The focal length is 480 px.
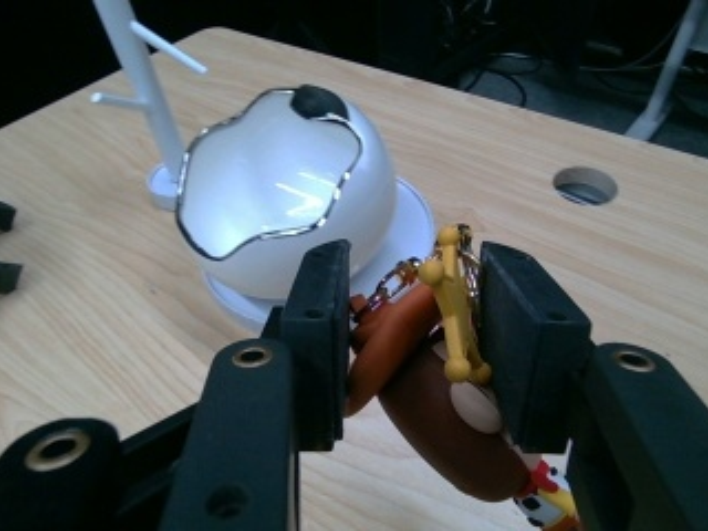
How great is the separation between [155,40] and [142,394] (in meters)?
0.231

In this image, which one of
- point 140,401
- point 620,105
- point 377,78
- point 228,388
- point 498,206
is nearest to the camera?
point 228,388

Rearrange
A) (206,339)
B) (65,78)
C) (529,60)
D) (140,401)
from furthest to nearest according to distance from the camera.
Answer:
(529,60) > (65,78) > (206,339) > (140,401)

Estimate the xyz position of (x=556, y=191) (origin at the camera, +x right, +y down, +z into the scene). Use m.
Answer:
(0.161, -0.059, 0.374)

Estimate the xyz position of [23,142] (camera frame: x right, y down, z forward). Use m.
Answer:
(-0.338, -0.126, 0.505)

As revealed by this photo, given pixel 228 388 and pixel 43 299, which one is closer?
pixel 228 388

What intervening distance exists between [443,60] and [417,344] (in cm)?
167.6

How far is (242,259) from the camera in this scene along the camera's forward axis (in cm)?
24.9

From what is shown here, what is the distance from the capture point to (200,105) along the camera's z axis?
1.717ft

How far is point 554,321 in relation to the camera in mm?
70

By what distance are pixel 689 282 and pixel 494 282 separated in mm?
287

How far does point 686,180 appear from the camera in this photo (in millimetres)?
368

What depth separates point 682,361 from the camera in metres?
0.267

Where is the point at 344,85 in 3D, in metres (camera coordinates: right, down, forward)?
(-0.010, -0.196, 0.522)

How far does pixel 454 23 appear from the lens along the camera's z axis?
157.5 centimetres

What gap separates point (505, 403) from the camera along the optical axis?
0.084 m

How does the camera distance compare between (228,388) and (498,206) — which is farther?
(498,206)

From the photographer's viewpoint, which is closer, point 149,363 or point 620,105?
point 149,363

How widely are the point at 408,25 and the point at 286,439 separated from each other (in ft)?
5.193

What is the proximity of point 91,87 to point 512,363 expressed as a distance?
638 mm

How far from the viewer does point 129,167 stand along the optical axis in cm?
45.6

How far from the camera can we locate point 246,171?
0.291 meters

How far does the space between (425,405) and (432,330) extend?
16mm
